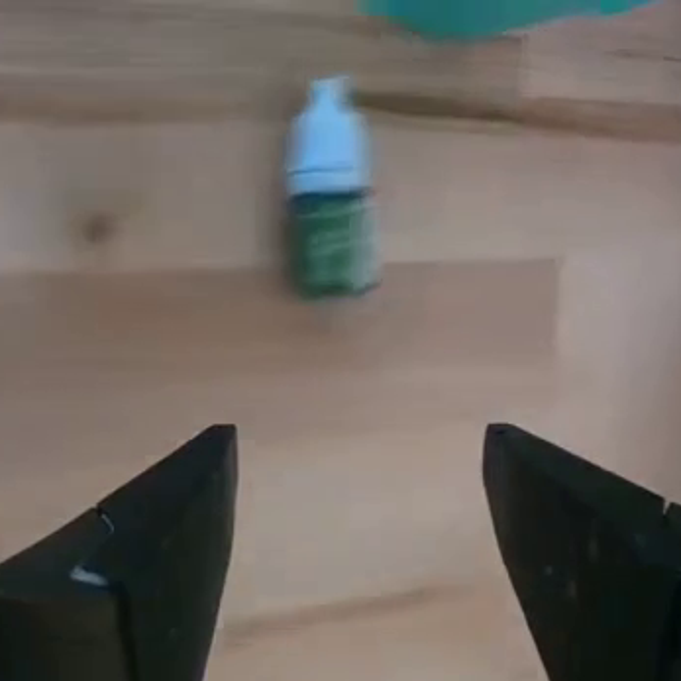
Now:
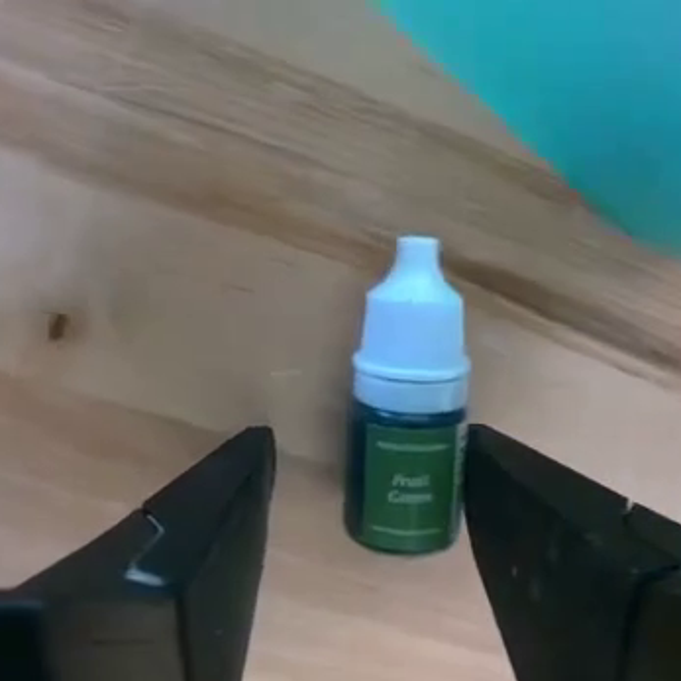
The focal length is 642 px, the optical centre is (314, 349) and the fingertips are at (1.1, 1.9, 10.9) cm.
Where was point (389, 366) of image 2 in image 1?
[308, 162]
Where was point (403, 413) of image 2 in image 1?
[321, 192]
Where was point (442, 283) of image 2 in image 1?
[341, 104]
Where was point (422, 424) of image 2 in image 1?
[336, 196]
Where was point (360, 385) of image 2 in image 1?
[289, 183]
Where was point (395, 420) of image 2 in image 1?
[315, 199]
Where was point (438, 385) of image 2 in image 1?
[346, 170]
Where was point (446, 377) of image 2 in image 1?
[351, 164]
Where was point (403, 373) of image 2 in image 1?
[318, 165]
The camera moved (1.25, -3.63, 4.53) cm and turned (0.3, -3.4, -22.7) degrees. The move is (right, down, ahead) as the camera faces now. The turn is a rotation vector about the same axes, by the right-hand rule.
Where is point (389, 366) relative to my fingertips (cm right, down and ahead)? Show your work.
In image 1: (308, 162)
Lens distortion: small
Corrected for the turn = (308, 162) rotated by (-0.3, 3.4, 22.7) degrees = (417, 184)
Parallax in y = 184 - 366 = -182 px
Pixels from centre = 184 - 349 = -165 px
Depth = (focal length × move down - pixels from centre × move ahead) / parallax = (642 × (-3.63) - (-165) × 4.53) / (-182) = (-2330.46 - (-747.45)) / (-182) = -1583.01 / (-182) = 8.7 cm
Right of the camera = (x - centre x) × depth / focal length = (389 - 314) × 8.7 / 642 = 1.0 cm
Down from the camera = (y - centre y) × depth / focal length = (366 - 349) × 8.7 / 642 = 0.2 cm
Offset = (right, down, depth) - fingertips = (1.0, 0.2, 8.7) - (1.1, 1.9, 10.9) = (-0.1, -1.7, -2.2) cm
Would closing now pinch that exact spot? no
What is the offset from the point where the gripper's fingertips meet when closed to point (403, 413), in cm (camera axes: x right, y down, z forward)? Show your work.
In image 1: (321, 192)
Lens distortion: small
Corrected for the turn = (321, 192) rotated by (-0.3, 3.4, 22.7) degrees = (418, 217)
Parallax in y = 217 - 413 = -196 px
Pixels from centre = 217 - 349 = -132 px
Depth = (focal length × move down - pixels from centre × move ahead) / parallax = (642 × (-3.63) - (-132) × 4.53) / (-196) = (-2330.46 - (-597.96)) / (-196) = -1732.5 / (-196) = 8.8 cm
Right of the camera = (x - centre x) × depth / focal length = (403 - 314) × 8.8 / 642 = 1.2 cm
Down from the camera = (y - centre y) × depth / focal length = (413 - 349) × 8.8 / 642 = 0.9 cm
Offset = (right, down, depth) - fingertips = (1.2, 0.9, 8.8) - (1.1, 1.9, 10.9) = (0.1, -1.0, -2.1) cm
Would closing now pinch that exact spot? maybe
